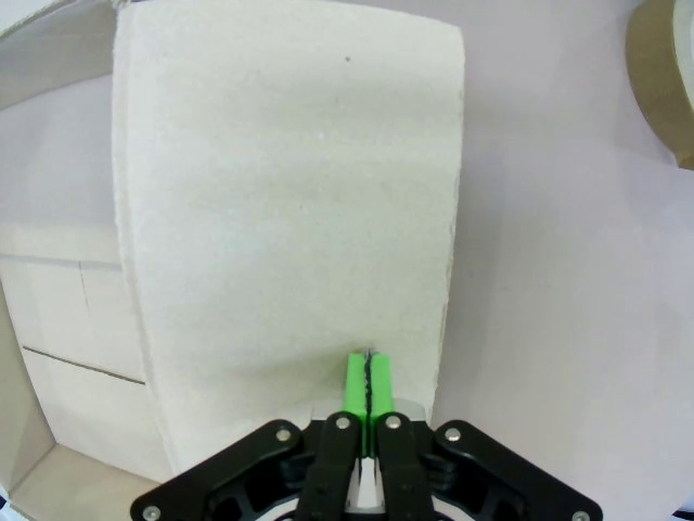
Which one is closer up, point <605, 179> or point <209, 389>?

Point <209, 389>.

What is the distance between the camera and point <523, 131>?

Around 18.2 cm.

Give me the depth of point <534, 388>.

Around 22.7 cm.

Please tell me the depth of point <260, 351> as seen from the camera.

Around 12.8 cm.

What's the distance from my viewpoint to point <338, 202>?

Around 11.8 cm.

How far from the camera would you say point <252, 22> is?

Around 9.6 cm.

